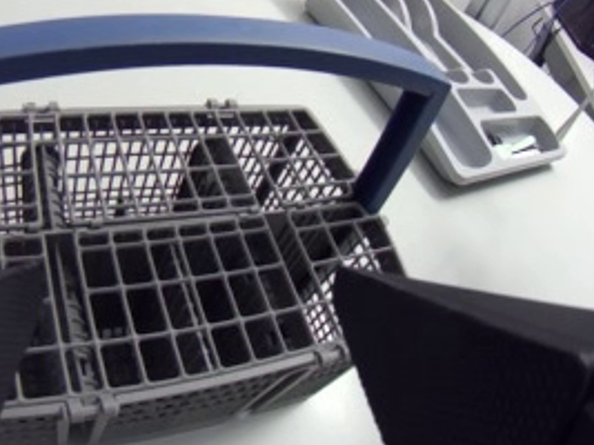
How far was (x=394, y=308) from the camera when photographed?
9.4cm

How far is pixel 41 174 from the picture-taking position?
0.678ft

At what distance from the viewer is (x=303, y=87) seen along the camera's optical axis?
532mm

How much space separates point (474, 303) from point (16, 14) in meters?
0.523

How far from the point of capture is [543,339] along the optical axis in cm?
5.9

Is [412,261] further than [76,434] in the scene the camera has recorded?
Yes

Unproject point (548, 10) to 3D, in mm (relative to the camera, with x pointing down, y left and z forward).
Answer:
(-606, -814, 1330)

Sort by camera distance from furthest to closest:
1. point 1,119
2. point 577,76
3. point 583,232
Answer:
1. point 577,76
2. point 583,232
3. point 1,119

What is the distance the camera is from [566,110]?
0.842m

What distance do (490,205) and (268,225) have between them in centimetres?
38.4

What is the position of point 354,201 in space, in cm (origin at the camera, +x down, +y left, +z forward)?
(-1.1, -3.1, 26.6)

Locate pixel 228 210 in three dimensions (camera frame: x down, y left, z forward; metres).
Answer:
(-0.006, 0.032, 0.230)

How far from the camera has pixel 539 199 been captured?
59.6cm

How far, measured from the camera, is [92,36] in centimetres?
12.1

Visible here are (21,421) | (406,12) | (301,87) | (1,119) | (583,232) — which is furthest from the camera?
(406,12)

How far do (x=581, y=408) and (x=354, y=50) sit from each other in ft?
0.470

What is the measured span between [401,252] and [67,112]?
30.6 cm

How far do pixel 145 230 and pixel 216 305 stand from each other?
0.044 meters

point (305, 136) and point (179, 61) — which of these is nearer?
point (179, 61)

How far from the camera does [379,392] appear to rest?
9.8cm

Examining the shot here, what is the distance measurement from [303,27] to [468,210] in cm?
40.0

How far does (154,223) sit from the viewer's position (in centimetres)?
20.9

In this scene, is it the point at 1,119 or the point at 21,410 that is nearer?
the point at 21,410
